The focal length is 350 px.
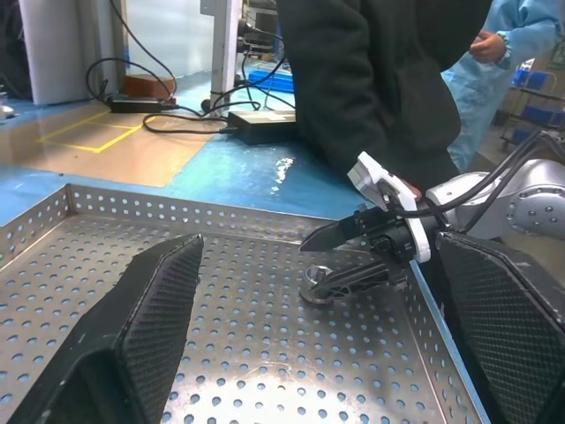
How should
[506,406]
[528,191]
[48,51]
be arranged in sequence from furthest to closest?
[48,51], [528,191], [506,406]

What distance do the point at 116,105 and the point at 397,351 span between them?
81.0cm

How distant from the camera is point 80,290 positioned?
30.3cm

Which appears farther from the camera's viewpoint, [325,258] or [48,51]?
[48,51]

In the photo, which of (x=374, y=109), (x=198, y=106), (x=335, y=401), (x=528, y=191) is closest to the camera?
(x=335, y=401)

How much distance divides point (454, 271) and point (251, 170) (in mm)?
531

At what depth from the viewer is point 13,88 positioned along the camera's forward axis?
0.759 metres

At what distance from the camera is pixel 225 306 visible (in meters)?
0.306

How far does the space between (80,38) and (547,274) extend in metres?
1.006

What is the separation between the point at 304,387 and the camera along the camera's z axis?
24.6 centimetres

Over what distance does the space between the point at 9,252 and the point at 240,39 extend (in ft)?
2.352

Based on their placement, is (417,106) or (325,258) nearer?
(325,258)

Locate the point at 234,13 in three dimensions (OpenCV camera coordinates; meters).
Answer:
(-0.115, -0.456, 0.793)

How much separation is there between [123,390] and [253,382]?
0.204 m

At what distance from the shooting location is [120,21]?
888mm

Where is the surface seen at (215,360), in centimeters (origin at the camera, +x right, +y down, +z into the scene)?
(-5.1, 11.1, 25.7)

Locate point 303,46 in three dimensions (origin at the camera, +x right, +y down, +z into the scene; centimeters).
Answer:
(3.0, -26.7, 55.8)

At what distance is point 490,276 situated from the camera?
7.8 cm

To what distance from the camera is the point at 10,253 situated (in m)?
0.321

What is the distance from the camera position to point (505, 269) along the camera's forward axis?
0.241 ft

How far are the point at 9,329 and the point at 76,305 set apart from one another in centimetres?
4.6

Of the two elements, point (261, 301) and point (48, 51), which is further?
point (48, 51)

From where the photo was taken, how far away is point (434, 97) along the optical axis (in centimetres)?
62.3
